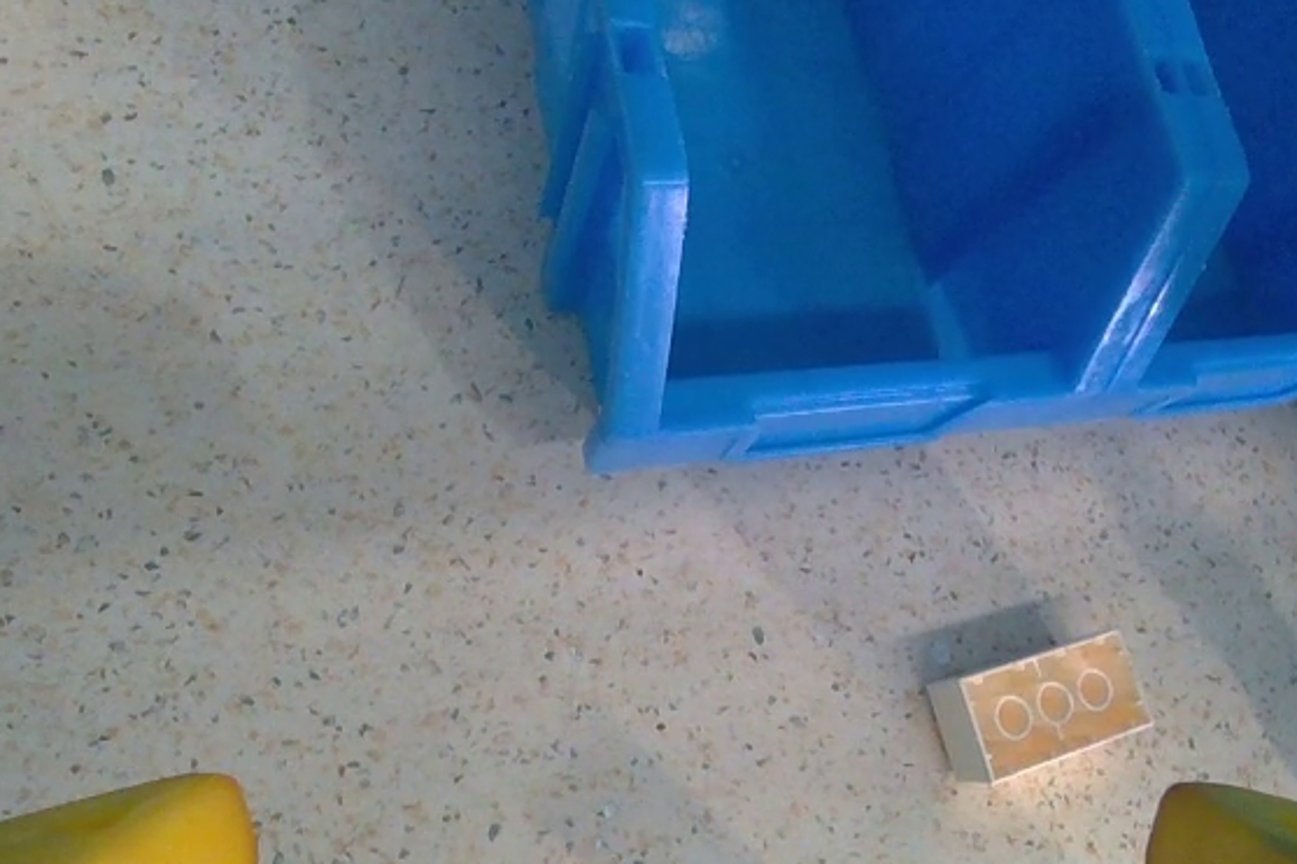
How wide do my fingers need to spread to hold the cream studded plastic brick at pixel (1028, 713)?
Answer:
~3.1cm.
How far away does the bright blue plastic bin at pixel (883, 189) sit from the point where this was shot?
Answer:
~33.4cm.
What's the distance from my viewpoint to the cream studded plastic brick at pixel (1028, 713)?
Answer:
~27.5cm.
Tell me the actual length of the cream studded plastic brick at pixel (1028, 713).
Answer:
~6.5cm.
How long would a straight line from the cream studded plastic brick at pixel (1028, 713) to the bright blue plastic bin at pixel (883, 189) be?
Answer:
~19.1cm.
